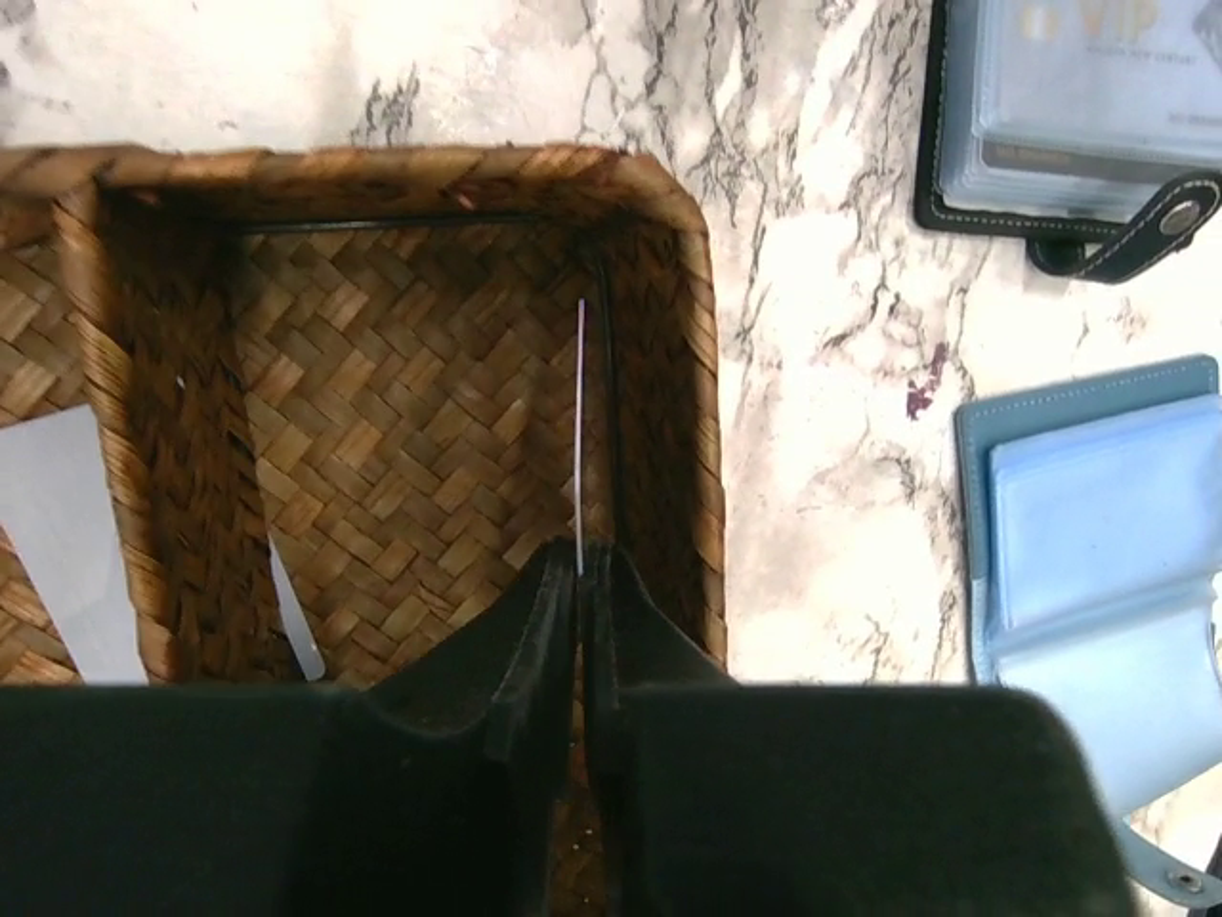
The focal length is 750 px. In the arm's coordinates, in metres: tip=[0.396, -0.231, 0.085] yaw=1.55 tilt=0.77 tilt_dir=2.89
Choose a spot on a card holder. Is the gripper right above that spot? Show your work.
Card holder: at (1127, 249)
Going straight down, the gripper lands at: (546, 507)
Error right in the picture ≈ 0.162 m
Error up in the picture ≈ 0.071 m
Picture right, in the arm's axes = (cos(yaw), sin(yaw)) = (cos(1.55), sin(1.55)) = (0.021, 1.000)
Picture up, in the arm's axes = (-sin(yaw), cos(yaw)) = (-1.000, 0.021)
Move = error right × picture right + error up × picture up = 0.162 × (0.021, 1.000) + 0.071 × (-1.000, 0.021) = (-0.068, 0.163) m
New position = tip + move = (0.396, -0.231) + (-0.068, 0.163) = (0.328, -0.068) m
Distance to move = √((-0.068)² + 0.163²) = 0.177 m
Lined up (within 0.02 m)? 0.177 ≥ 0.02, so no
